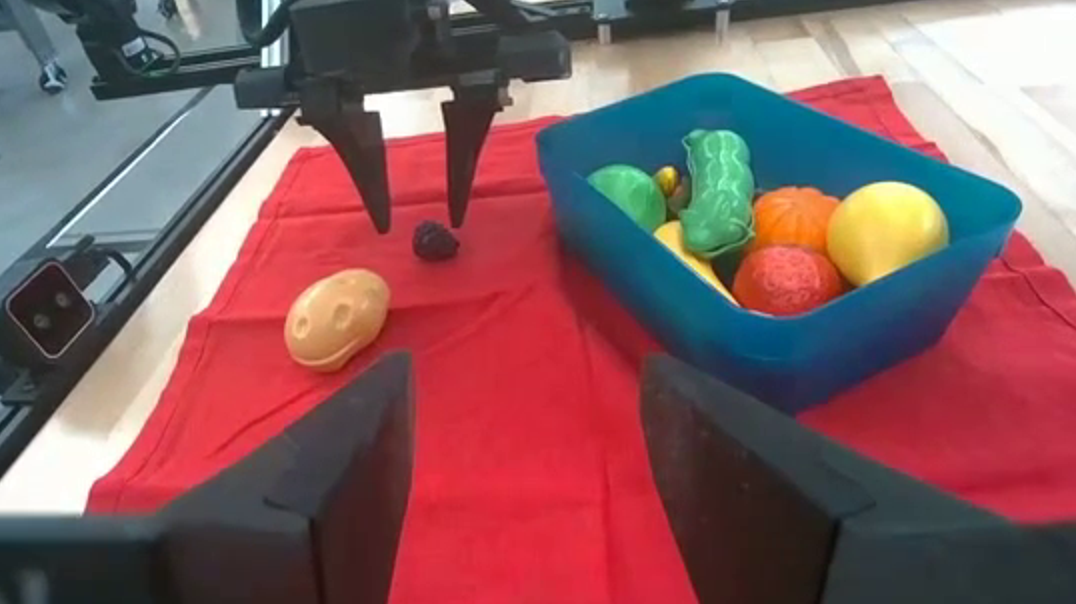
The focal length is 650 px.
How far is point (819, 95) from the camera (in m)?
0.467
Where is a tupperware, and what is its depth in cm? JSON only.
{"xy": [877, 353], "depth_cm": 25.2}
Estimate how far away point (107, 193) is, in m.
2.552
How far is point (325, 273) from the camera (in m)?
0.399
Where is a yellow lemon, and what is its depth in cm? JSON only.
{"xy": [887, 231], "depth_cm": 25.6}
